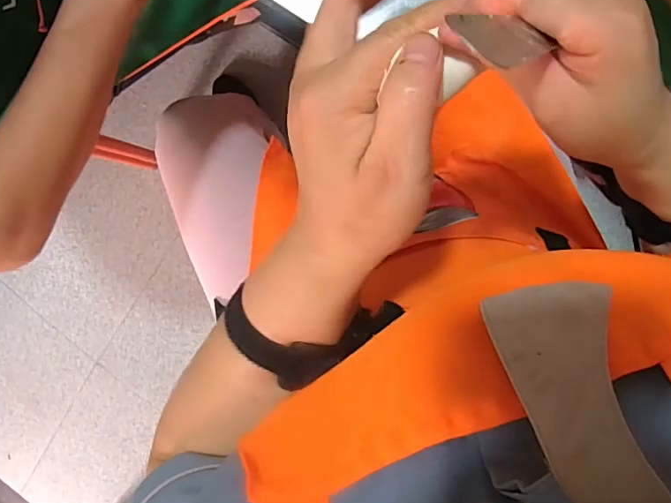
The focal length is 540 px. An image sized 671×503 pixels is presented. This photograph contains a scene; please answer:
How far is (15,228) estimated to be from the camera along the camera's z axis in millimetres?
354

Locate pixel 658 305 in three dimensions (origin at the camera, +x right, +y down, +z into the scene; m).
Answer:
(0.154, 0.025, 0.224)

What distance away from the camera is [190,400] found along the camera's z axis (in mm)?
317

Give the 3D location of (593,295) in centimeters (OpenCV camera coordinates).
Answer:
(12.2, 2.0, 23.5)

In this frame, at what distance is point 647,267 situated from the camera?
243mm

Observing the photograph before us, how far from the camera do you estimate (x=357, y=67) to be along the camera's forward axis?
0.215 meters

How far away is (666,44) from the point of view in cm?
50.8

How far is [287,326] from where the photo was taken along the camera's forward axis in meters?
0.281

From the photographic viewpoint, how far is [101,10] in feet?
1.110

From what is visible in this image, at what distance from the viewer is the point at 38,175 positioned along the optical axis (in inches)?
13.80

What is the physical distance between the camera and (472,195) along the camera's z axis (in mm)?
508

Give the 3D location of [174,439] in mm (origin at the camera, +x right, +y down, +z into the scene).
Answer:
(-100, 119, 317)
